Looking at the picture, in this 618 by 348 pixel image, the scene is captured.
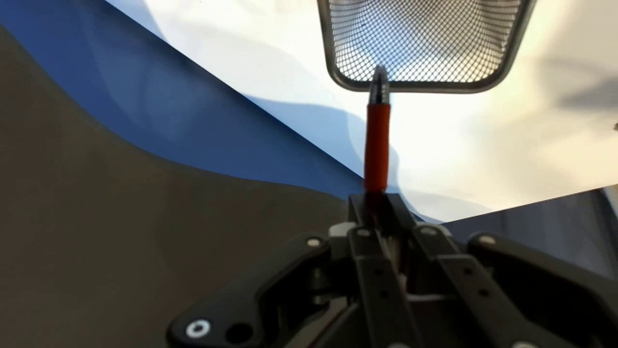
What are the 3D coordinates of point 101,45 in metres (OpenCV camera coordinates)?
(-0.198, -0.123, 0.335)

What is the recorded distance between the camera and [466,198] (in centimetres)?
48.4

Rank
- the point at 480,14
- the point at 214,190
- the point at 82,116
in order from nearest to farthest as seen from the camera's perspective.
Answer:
the point at 480,14 < the point at 82,116 < the point at 214,190

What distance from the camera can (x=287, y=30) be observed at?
0.325m

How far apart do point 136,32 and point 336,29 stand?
0.254m

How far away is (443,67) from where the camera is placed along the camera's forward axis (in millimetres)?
210

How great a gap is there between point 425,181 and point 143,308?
36.1 centimetres

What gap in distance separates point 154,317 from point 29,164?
0.422ft

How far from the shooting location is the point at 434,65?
21.2 cm

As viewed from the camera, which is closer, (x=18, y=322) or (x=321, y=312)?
(x=321, y=312)

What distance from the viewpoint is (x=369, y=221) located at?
0.451 feet

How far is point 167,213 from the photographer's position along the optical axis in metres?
0.273

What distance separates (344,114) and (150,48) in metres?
0.213

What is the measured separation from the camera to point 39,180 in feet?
0.738

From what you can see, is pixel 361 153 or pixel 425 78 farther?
pixel 361 153

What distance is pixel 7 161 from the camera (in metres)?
0.214

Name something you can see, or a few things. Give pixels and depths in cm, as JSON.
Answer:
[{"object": "red pen", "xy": [377, 147], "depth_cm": 15.8}]

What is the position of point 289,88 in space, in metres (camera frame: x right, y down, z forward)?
(-0.023, -0.094, 0.385)
